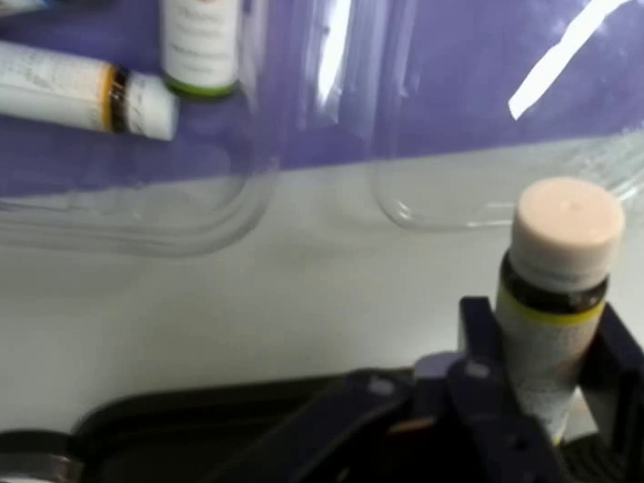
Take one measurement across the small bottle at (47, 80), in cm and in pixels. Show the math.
Actual size ≈ 2.3 cm
Opposite edges: (40, 120), (53, 51)
Apparent size = √((53 − 40)² + (120 − 51)²) = 70 px
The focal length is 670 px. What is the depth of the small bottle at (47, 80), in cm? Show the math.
Depth = focal length × actual size / apparent size = 670 × 2.3 / 70 = 22.0 cm
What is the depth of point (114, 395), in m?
0.360
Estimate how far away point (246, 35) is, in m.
0.233
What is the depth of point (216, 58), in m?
0.217
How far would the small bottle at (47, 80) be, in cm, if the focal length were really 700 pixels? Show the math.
Depth = focal length × actual size / apparent size = 700 × 2.3 / 70 = 23.0 cm
